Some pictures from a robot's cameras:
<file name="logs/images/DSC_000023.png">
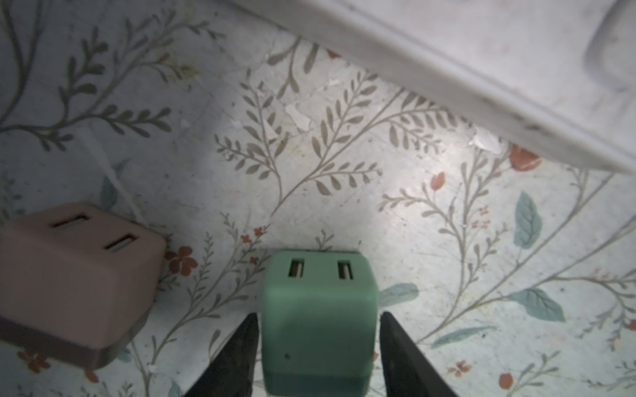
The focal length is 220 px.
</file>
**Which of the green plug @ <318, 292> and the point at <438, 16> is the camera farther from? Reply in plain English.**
That would be the green plug @ <318, 292>.

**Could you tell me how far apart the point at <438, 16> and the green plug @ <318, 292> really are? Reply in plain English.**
Just about 7.3 cm.

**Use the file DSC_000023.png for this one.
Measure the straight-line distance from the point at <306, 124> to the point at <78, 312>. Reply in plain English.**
~9.7 cm

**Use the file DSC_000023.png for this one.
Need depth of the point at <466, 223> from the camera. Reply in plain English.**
Roughly 9.0 cm from the viewpoint.

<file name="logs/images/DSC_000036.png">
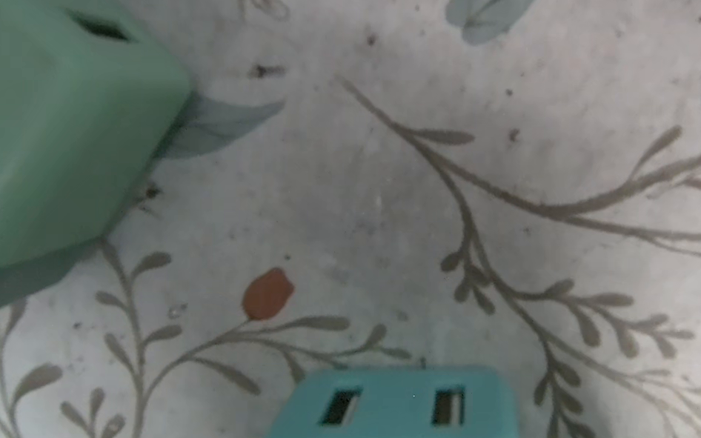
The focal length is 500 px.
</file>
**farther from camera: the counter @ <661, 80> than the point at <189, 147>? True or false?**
false

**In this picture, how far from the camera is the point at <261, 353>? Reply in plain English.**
That's 10.3 cm.

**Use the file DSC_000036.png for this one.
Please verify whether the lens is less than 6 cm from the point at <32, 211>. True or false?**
false

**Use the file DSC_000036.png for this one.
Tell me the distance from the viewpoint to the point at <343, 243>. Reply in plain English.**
Maybe 9.4 cm.

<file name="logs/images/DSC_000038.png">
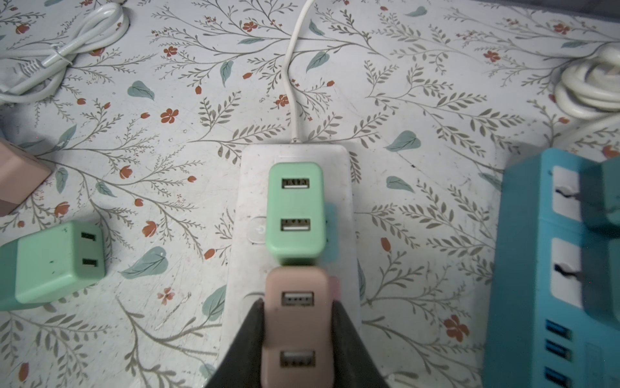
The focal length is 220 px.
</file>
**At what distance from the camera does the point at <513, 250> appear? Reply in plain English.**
I'd say 14.5 cm.

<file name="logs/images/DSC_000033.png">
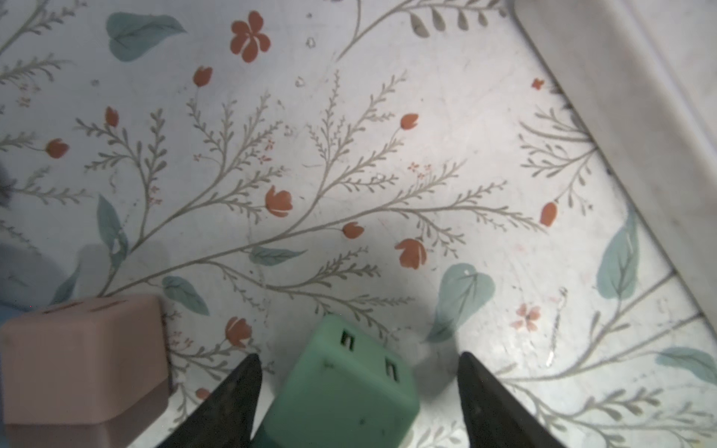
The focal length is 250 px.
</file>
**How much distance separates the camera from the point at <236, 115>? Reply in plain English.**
The camera is 10.0 cm from the point at <236, 115>.

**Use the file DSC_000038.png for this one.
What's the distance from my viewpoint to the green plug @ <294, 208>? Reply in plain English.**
The green plug @ <294, 208> sits about 9.4 cm away.

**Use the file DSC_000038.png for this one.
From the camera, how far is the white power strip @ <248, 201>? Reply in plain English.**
About 14.4 cm from the camera.

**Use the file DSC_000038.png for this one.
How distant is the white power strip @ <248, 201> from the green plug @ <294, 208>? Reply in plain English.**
~5.9 cm

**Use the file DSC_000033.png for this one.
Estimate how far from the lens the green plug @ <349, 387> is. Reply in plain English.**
Roughly 7.6 cm from the viewpoint.

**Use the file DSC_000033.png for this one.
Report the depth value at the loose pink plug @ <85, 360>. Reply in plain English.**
8.1 cm.

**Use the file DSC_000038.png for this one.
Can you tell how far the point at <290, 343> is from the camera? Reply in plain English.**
Close to 7.8 cm.

